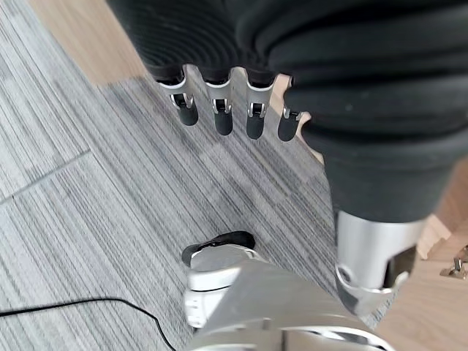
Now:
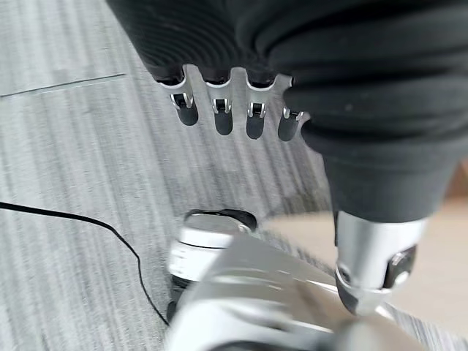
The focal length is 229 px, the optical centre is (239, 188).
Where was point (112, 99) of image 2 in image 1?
[85, 175]
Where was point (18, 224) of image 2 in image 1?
[36, 325]
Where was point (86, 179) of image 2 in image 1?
[84, 258]
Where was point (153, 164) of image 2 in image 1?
[141, 221]
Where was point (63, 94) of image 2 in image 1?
[39, 189]
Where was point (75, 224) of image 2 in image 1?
[87, 305]
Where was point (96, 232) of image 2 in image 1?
[109, 306]
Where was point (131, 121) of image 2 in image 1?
[108, 189]
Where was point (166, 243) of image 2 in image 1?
[177, 291]
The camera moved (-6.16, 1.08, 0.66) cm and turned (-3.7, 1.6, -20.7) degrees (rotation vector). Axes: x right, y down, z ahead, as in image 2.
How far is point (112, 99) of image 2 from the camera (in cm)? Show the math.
Match in image 1: (85, 175)
Lens distortion: small
With the camera's turn undone = (85, 175) rotated by (3.7, -1.6, 20.7) degrees = (91, 103)
Disparity in x = 91 − 112 = -21 px
Pixels from centre = 91 − 239 = -148 px
Depth = (focal length × move right − pixels from centre × move ahead) / disparity = (229 × (-6.16) − (-148) × 0.66) / (-21) = (-1410.64 − (-97.68)) / (-21) = -1312.96 / (-21) = 62.5 cm
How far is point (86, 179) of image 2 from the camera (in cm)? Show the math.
Match in image 1: (84, 258)
Lens distortion: small
With the camera's turn undone = (84, 258) rotated by (3.7, -1.6, 20.7) degrees = (64, 183)
Disparity in x = 64 − 86 = -22 px
Pixels from centre = 64 − 239 = -175 px
Depth = (focal length × move right − pixels from centre × move ahead) / disparity = (229 × (-6.16) − (-175) × 0.66) / (-22) = (-1410.64 − (-115.5)) / (-22) = -1295.14 / (-22) = 58.9 cm
